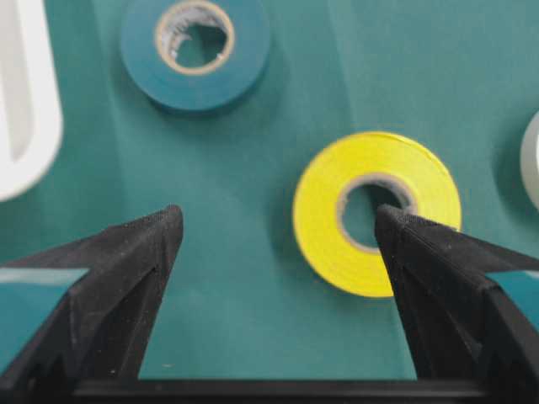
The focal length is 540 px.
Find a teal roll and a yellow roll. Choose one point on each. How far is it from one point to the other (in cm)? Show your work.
Teal roll: pixel (194, 88), depth ≈ 25.0 cm
Yellow roll: pixel (324, 211), depth ≈ 23.9 cm
Offset in the image plane ≈ 8.2 cm
Depth offset = 25.0 - 23.9 = 1.1 cm
Distance = √(offset in the image plane² + depth offset²) = √(8.2² + 1.1²) = 8.3 cm
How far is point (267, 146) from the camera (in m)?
0.262
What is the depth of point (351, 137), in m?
0.243
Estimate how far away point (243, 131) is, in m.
0.263
